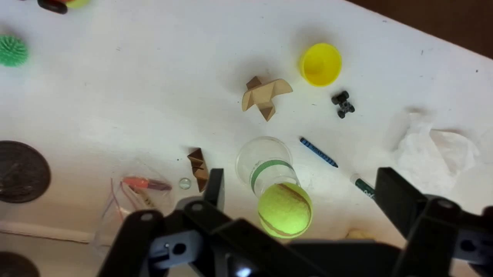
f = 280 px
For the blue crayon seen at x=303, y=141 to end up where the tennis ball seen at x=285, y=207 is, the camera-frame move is 1.9 in to the left, 2.8 in down and 5.7 in back.
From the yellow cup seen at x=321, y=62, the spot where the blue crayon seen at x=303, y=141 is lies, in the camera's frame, 0.7 in to the left, 4.6 in down and 1.4 in forward.
